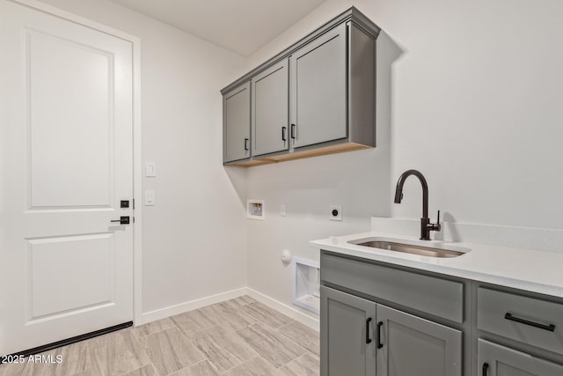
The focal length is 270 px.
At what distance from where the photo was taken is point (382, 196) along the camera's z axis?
1801mm

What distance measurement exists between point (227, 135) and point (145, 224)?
1.13m

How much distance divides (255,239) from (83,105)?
188 cm

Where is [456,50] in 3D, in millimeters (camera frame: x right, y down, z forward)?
(952, -745, 1482)

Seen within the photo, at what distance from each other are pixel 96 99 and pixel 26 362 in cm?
188

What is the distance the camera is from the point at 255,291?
2.86m

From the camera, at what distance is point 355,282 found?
1269 mm

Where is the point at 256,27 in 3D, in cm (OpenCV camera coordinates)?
(-23, -147, 251)

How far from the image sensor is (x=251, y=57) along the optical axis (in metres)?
3.02

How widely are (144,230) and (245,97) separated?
1472 mm

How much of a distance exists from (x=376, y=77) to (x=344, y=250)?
1.22 m

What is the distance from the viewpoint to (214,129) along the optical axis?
280cm

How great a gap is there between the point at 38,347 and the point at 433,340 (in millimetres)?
2482

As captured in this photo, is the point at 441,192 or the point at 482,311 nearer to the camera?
the point at 482,311

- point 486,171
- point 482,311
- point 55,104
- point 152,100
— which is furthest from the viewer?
point 152,100

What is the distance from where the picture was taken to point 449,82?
151 cm

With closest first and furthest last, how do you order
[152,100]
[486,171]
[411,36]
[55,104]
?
1. [486,171]
2. [411,36]
3. [55,104]
4. [152,100]

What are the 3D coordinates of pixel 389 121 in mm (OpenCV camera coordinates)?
(696, -432, 1764)

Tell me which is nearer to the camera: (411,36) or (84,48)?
(411,36)

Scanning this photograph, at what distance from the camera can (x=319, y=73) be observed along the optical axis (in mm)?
1793

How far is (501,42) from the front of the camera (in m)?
1.33

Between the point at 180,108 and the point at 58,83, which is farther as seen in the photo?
the point at 180,108

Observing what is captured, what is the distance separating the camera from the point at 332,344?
1.37m
